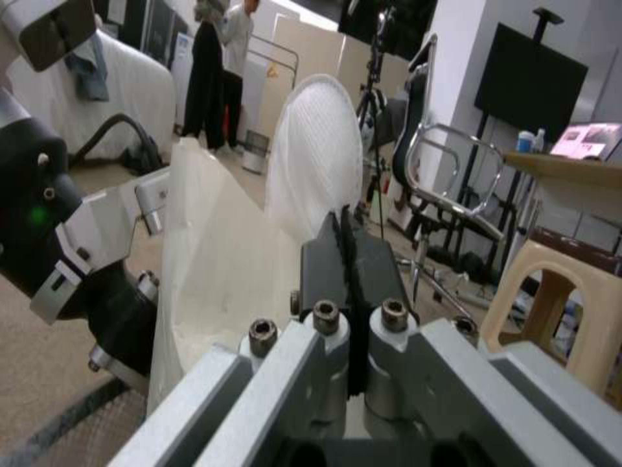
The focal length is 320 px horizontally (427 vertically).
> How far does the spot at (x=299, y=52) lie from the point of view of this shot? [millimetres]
Somewhere near 4838 mm.
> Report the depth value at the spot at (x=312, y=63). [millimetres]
About 4839 mm.
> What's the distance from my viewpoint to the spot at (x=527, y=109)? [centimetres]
Close to 281.0 cm.
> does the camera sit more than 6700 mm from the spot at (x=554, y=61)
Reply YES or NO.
NO
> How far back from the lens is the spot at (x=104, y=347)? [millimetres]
Somewhere near 170 mm.
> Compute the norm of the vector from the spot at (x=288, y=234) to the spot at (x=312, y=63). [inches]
I'd say 199.8 in.
